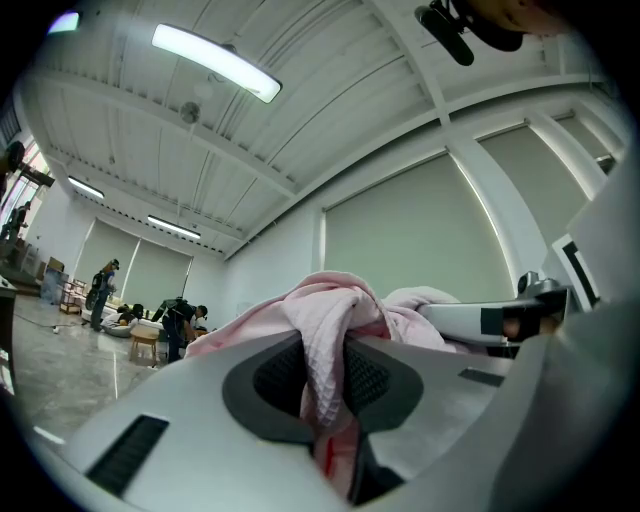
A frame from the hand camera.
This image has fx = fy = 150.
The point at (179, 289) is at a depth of 11.6 ft.
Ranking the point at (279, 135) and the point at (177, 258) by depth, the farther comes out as the point at (177, 258).
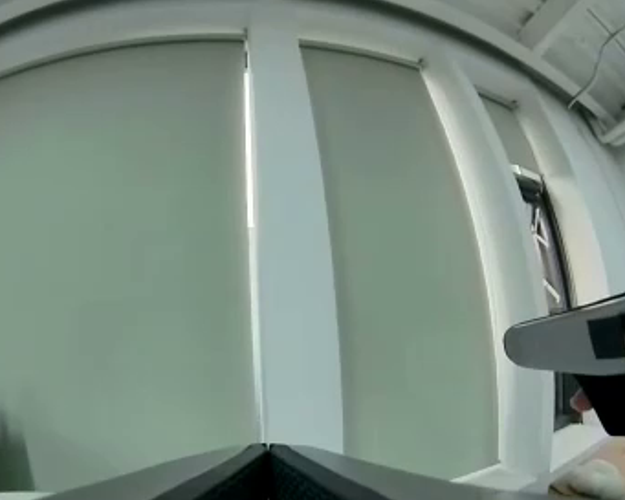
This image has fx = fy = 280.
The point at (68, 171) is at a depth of 2.8 ft.
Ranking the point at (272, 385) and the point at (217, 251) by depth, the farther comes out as the point at (217, 251).
